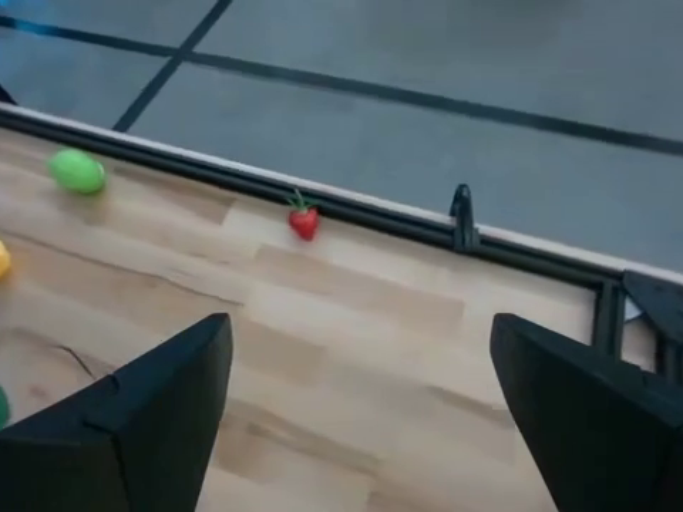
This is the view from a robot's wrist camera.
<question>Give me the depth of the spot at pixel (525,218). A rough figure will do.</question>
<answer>I'd estimate 156 cm.</answer>
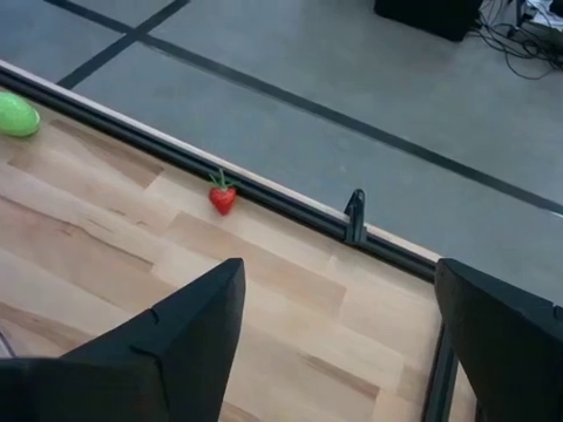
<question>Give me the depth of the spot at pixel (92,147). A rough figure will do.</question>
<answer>I'd estimate 52 cm.</answer>
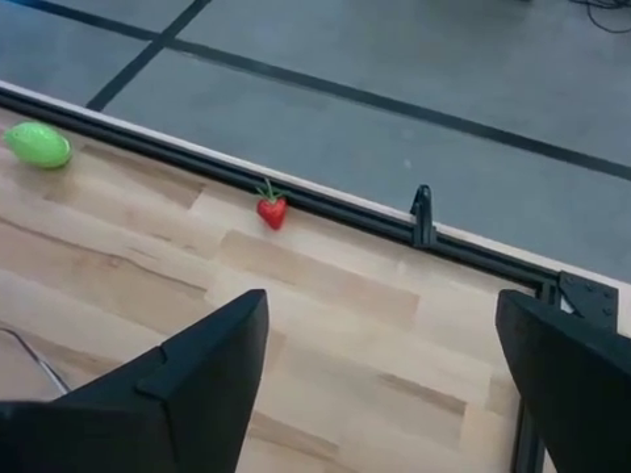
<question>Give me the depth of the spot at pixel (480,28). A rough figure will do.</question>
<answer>I'd estimate 221 cm.</answer>
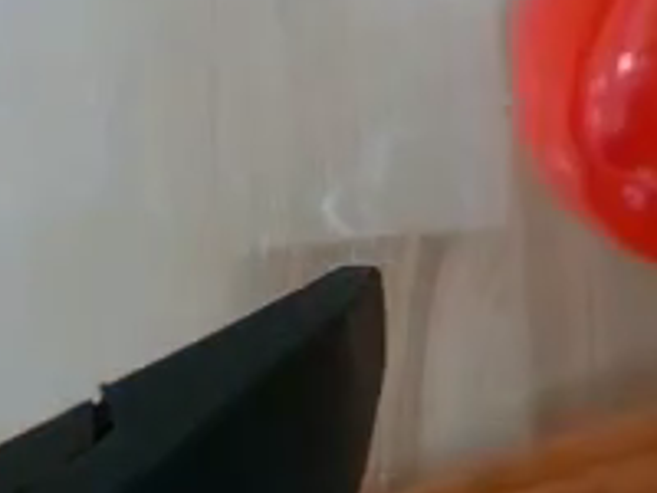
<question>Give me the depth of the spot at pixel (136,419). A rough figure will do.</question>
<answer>I'd estimate 8 cm.</answer>
